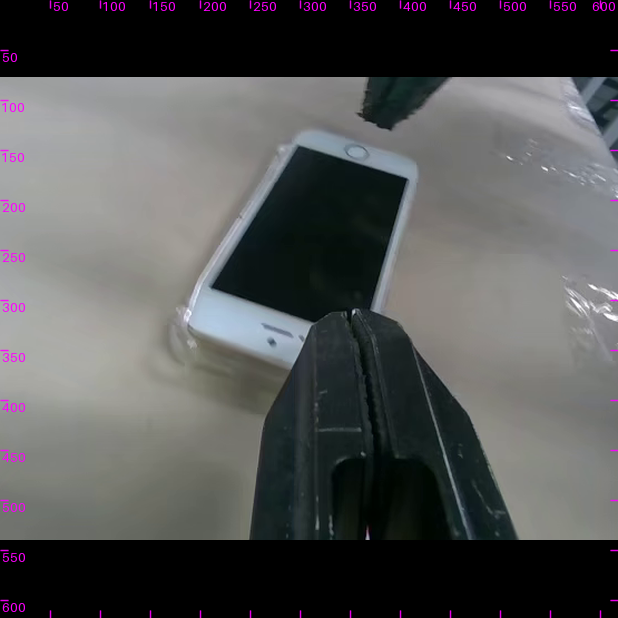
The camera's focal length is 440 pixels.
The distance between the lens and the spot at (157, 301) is 13.3 cm.
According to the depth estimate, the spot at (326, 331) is 7.9 cm from the camera.
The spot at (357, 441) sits 5.9 cm from the camera.
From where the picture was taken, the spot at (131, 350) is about 12.1 cm away.
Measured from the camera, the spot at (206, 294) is 13.0 cm away.
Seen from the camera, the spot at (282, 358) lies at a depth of 12.0 cm.
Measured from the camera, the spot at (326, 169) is 18.2 cm away.
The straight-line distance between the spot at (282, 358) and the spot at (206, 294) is 3.0 cm.
